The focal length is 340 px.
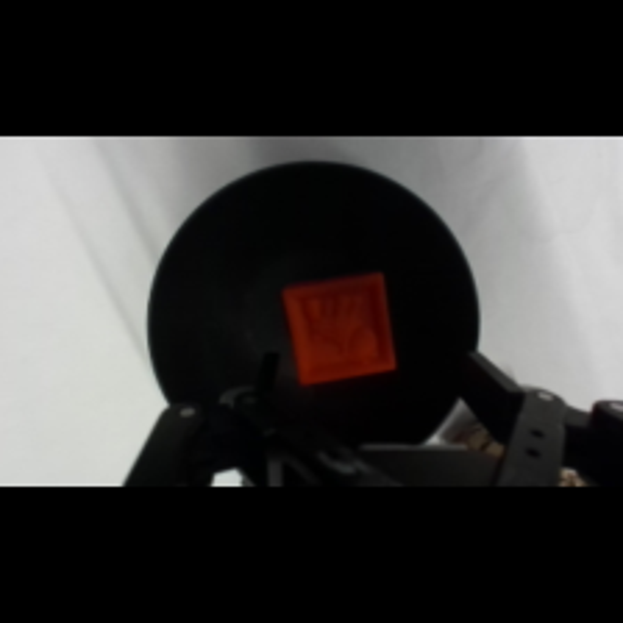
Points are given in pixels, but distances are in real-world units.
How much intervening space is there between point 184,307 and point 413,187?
6.51 inches

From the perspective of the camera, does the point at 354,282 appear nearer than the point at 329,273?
Yes

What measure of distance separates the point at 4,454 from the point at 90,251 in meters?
0.173

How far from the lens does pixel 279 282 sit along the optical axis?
23.2cm

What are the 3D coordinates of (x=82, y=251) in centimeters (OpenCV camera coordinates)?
(-16.1, -4.5, 23.4)

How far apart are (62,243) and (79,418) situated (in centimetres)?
12.9

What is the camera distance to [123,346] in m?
0.244

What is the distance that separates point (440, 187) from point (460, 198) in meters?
0.015

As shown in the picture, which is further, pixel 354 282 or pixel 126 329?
pixel 126 329

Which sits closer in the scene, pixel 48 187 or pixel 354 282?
pixel 354 282

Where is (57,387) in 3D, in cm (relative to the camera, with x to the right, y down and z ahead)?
(-18.9, 5.4, 24.9)

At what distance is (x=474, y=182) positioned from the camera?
0.222 metres

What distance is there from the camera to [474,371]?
0.137m

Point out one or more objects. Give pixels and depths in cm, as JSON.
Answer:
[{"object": "round matte black bowl", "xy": [209, 279], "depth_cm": 21.1}, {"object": "small bright red cube", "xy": [340, 329], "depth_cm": 19.1}]

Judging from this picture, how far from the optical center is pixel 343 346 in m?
0.193

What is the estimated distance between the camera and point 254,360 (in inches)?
9.36

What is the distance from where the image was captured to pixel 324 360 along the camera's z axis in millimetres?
195

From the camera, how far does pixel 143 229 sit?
0.759ft
